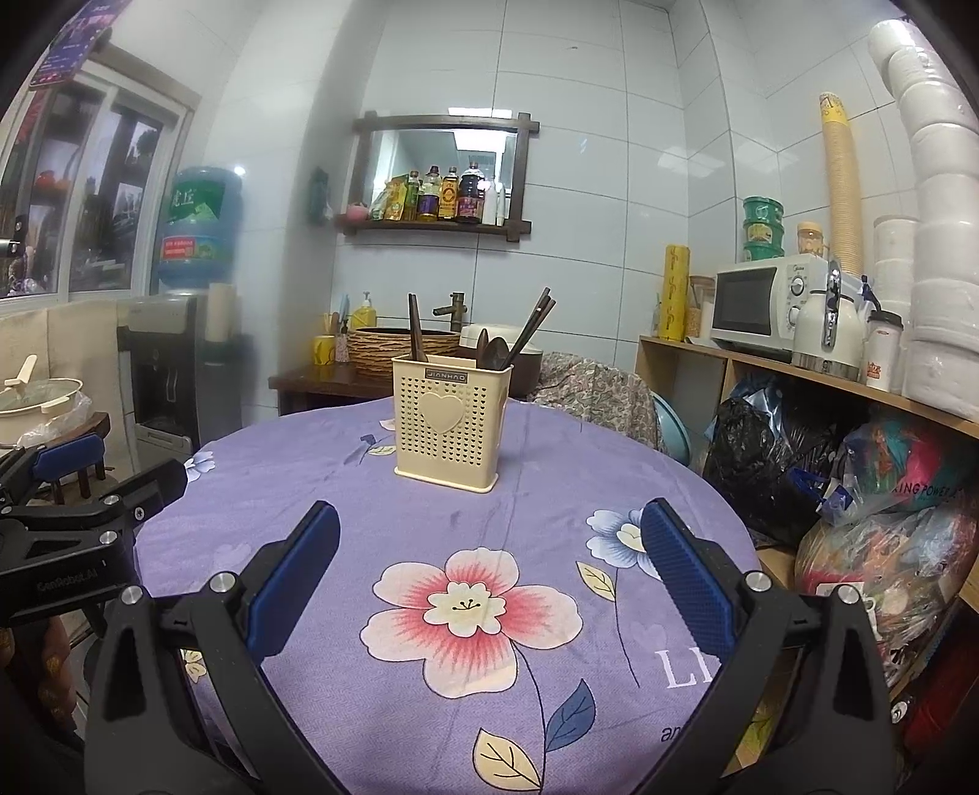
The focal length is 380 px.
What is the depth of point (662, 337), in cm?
126.9
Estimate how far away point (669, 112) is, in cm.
122.2
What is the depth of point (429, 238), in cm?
137.9
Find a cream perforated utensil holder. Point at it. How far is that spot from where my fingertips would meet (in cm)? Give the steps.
Where the fingertips would meet: at (492, 499), depth ≈ 12.9 cm
Cream perforated utensil holder: at (450, 404), depth ≈ 44.0 cm
Forward = object depth - fingertip depth = 44.0 - 12.9 = 31.1 cm
Right of the fingertips ≈ -4.7 cm
Down from the fingertips ≈ -2.6 cm
Distance = √(forward² + right² + down²) = √(31.1² + (-4.7)² + (-2.6)²) = 31.6 cm
